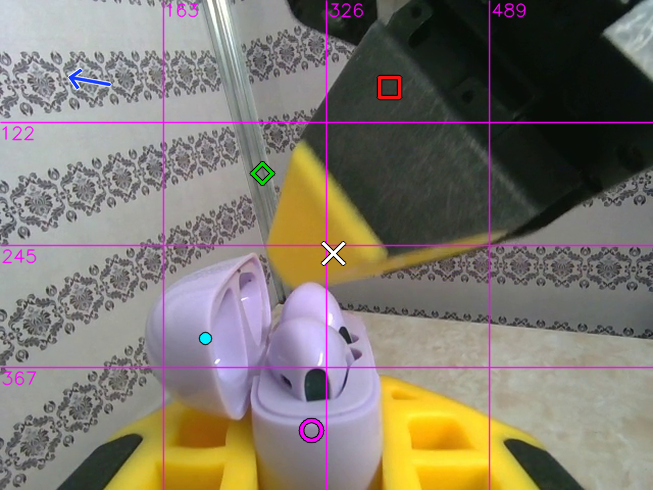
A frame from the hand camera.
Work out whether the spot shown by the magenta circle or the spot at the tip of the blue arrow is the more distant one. the spot at the tip of the blue arrow
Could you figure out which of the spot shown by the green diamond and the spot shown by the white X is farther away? the spot shown by the green diamond
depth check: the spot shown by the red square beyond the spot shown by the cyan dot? yes
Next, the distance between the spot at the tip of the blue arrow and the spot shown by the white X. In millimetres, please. 579mm
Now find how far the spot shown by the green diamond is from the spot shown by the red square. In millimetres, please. 725mm
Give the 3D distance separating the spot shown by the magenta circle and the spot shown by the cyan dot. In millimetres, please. 20mm
